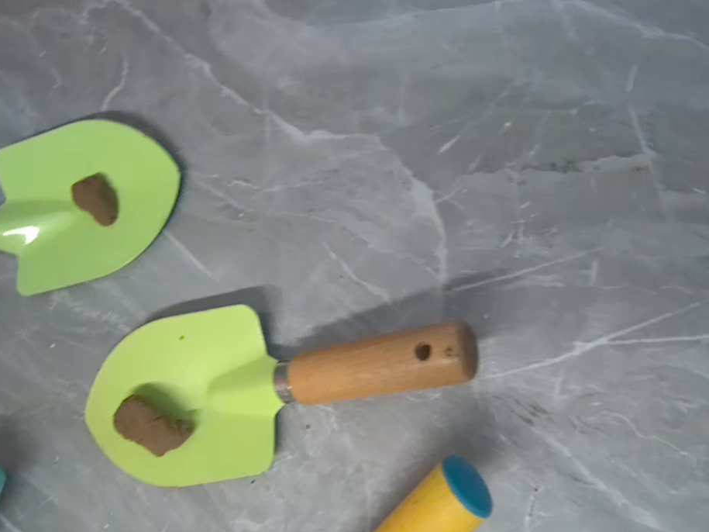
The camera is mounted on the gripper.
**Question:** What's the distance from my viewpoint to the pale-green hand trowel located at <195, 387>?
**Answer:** Approximately 10.1 inches.

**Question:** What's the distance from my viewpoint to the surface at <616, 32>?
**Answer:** Approximately 9.0 inches.

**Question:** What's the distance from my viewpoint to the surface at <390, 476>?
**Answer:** Approximately 8.8 inches.

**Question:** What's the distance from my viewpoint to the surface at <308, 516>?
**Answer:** Approximately 9.1 inches.

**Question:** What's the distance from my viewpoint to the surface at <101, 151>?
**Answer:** Approximately 11.5 inches.

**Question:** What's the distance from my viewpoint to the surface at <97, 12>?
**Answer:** Approximately 12.6 inches.

